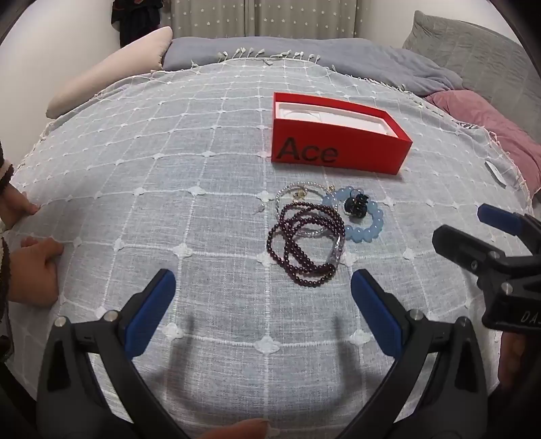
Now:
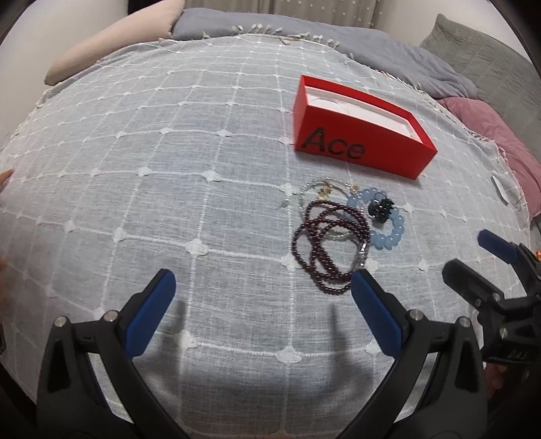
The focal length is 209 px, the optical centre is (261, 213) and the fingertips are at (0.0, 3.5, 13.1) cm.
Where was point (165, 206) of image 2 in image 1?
[157, 219]
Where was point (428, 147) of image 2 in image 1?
[403, 140]
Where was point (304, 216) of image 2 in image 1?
[279, 218]
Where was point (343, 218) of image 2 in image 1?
[317, 216]
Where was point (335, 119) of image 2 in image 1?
[305, 127]
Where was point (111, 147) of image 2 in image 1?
[111, 173]
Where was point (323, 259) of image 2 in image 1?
[297, 254]
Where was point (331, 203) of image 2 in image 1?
[305, 204]
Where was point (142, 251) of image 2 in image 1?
[137, 256]
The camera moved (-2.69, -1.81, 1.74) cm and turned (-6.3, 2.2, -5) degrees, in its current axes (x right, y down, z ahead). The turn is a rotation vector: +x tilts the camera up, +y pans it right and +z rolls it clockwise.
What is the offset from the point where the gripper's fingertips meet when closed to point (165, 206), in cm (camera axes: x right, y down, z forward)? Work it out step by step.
Match in image 1: (157, 219)
Lens distortion: small
Corrected for the turn = (157, 219) rotated by (6.3, -2.2, 5) degrees = (147, 186)
Parallax in y = 186 − 206 = -20 px
Pixels from centre = 186 − 213 = -27 px
Depth = (focal length × move down − pixels from centre × move ahead) / parallax = (209 × (-1.81) − (-27) × 1.74) / (-20) = (-378.29 − (-46.98)) / (-20) = -331.31 / (-20) = 16.6 cm
Right of the camera ≈ -8.3 cm
Down from the camera ≈ -0.6 cm
Offset = (right, down, depth) − fingertips = (-8.3, -0.6, 16.6) − (0.0, 3.5, 13.1) = (-8.3, -4.1, 3.5) cm
Between the fingers? no
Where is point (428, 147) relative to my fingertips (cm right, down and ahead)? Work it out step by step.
Match in image 1: (403, 140)
Lens distortion: too large to triangulate
Depth ≈ 17.8 cm
Right of the camera ≈ 19.7 cm
Down from the camera ≈ -7.7 cm
Offset = (right, down, depth) − fingertips = (19.7, -7.7, 17.8) − (0.0, 3.5, 13.1) = (19.7, -11.2, 4.7) cm
Between the fingers? no
